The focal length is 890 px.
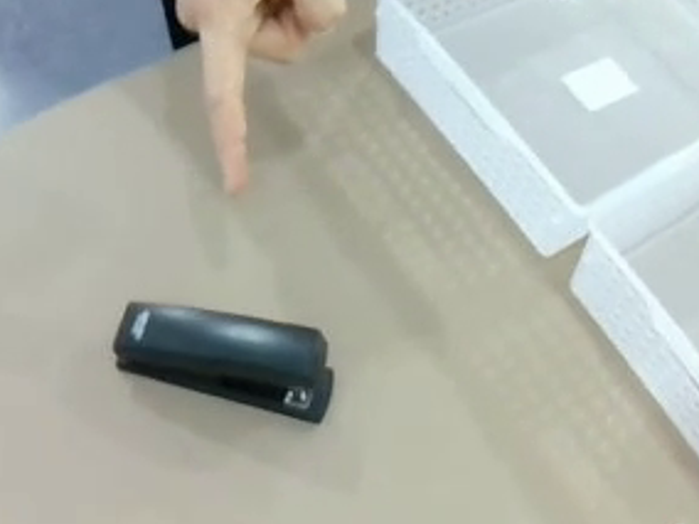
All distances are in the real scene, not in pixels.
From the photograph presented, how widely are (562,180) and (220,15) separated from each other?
10.26 inches

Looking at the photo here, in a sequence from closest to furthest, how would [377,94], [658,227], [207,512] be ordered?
1. [207,512]
2. [658,227]
3. [377,94]

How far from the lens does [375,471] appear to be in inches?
18.89

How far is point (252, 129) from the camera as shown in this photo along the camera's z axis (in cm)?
58.0

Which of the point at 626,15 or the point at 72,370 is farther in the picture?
the point at 626,15

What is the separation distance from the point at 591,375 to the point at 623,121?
20.2 centimetres

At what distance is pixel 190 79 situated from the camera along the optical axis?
597 millimetres

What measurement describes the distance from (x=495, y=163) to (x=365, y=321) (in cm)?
12.8

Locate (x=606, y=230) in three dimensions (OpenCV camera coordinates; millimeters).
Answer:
(152, -20, 514)

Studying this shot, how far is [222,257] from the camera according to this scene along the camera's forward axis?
1.751 feet

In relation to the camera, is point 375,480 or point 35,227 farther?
point 35,227

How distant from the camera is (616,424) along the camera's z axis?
1.665 ft

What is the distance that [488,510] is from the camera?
1.559 feet

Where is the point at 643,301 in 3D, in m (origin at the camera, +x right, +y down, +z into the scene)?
(0.161, 0.020, 0.471)

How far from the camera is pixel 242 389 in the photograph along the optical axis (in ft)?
1.571

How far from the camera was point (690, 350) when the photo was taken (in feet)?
1.480

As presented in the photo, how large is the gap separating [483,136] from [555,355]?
0.458 ft

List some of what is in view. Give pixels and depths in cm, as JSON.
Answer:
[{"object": "stapler", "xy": [225, 362], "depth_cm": 44.9}]
